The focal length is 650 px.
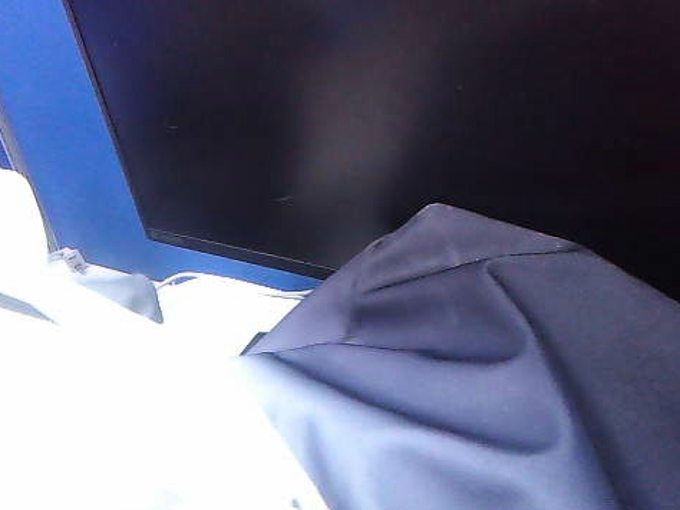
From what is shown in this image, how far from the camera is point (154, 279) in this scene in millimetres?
811

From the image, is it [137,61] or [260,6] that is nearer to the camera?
[260,6]

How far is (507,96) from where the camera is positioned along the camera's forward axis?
30.1 cm

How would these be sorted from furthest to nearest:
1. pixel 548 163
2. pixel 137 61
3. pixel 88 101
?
1. pixel 88 101
2. pixel 137 61
3. pixel 548 163

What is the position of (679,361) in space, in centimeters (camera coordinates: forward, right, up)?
(26.7, 13.6, -4.3)

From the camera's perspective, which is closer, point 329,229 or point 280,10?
point 280,10

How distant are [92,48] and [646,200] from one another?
0.338 metres

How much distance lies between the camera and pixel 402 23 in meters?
0.305

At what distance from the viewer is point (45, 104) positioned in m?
0.733

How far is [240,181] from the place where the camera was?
42.2 cm

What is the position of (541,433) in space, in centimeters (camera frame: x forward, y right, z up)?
(24.8, 7.6, -6.7)

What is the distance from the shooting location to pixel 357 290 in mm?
354

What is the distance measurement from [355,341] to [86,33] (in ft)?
0.858

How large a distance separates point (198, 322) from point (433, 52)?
42.1cm

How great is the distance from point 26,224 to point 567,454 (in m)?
0.495

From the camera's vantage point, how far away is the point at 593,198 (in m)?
0.312

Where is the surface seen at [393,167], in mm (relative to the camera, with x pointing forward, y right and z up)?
(356, 29, 48)

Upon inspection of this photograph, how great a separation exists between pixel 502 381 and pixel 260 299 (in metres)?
0.431

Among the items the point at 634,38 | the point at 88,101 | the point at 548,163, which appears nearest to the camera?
the point at 634,38

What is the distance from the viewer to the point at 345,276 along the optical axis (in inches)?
14.35

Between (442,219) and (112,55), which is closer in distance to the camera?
(442,219)

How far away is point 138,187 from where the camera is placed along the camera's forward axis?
48.3 centimetres

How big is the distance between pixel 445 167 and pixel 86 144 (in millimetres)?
526
